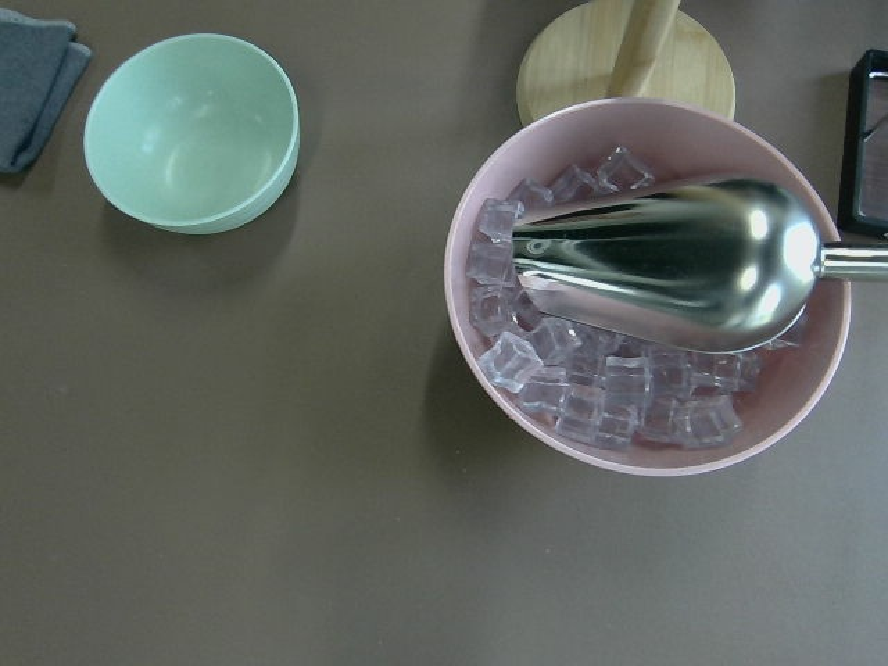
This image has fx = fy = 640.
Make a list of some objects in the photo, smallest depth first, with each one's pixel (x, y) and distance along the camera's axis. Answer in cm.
1. metal ice scoop: [730, 264]; 30.4 cm
2. clear ice cube: [706, 422]; 32.6 cm
3. clear ice cube: [726, 372]; 34.3 cm
4. clear ice cube: [512, 360]; 34.4 cm
5. clear ice cube: [615, 428]; 34.5 cm
6. clear ice cube: [626, 380]; 34.9 cm
7. clear ice cube: [580, 407]; 35.0 cm
8. clear ice cube: [554, 339]; 35.1 cm
9. clear ice cube: [544, 391]; 35.2 cm
10. clear ice cube: [490, 312]; 35.3 cm
11. clear ice cube: [497, 218]; 35.5 cm
12. clear ice cube: [489, 262]; 35.6 cm
13. pink bowl: [679, 140]; 36.4 cm
14. clear ice cube: [529, 192]; 37.2 cm
15. clear ice cube: [620, 171]; 37.9 cm
16. clear ice cube: [575, 183]; 38.0 cm
17. mint green bowl: [192, 133]; 44.6 cm
18. wooden paper towel holder: [597, 49]; 45.1 cm
19. gray cloth: [40, 63]; 46.7 cm

